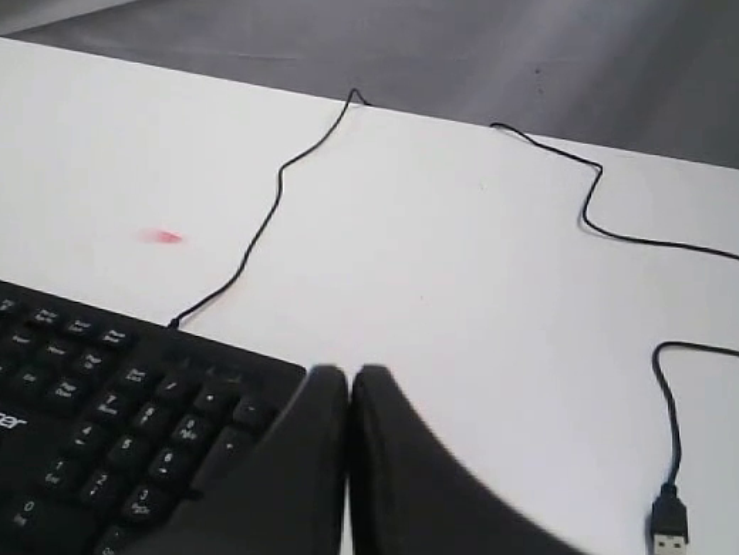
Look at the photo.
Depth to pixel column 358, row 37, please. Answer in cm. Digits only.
116.9
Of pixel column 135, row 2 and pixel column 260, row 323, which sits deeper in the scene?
pixel column 135, row 2
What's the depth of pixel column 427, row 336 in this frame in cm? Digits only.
41.5
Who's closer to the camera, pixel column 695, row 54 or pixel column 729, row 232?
pixel column 729, row 232
